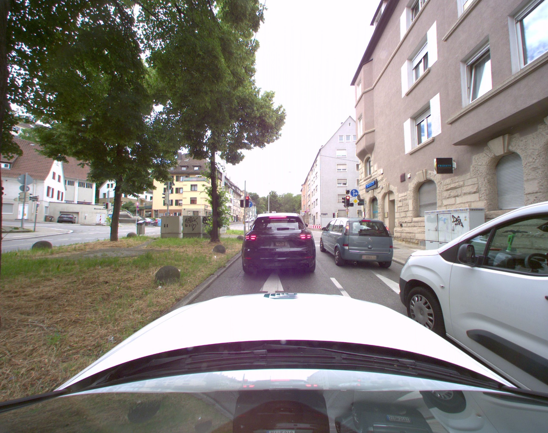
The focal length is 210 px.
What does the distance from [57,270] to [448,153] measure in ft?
42.3

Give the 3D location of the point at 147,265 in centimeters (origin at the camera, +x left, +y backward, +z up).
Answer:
(329, -518, -125)

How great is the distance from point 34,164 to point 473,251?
50531 mm

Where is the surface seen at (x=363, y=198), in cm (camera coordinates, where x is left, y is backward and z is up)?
(-729, -1738, 144)

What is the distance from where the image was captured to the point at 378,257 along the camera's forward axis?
6148mm

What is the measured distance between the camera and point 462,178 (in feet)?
25.3

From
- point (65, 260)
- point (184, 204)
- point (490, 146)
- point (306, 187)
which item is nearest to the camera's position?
point (65, 260)

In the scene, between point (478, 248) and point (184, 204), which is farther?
point (184, 204)

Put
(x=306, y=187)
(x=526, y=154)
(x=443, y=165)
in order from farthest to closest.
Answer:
(x=306, y=187) → (x=443, y=165) → (x=526, y=154)

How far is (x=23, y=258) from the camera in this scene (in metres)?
5.85

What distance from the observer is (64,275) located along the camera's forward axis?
4131mm

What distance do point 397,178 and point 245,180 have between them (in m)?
10.4

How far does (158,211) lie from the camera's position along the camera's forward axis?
50340 millimetres

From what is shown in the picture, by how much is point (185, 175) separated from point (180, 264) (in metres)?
50.6

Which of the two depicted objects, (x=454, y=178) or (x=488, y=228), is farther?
(x=454, y=178)

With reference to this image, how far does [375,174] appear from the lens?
587 inches

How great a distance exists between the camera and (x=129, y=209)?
56.0 meters

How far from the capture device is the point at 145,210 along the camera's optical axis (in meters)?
52.9

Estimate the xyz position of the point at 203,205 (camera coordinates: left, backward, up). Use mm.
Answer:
(16912, -46963, 2290)

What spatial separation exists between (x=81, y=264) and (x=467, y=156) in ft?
40.9

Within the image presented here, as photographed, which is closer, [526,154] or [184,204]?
[526,154]

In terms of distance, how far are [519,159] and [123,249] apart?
13.9 meters

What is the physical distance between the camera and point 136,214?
4332cm
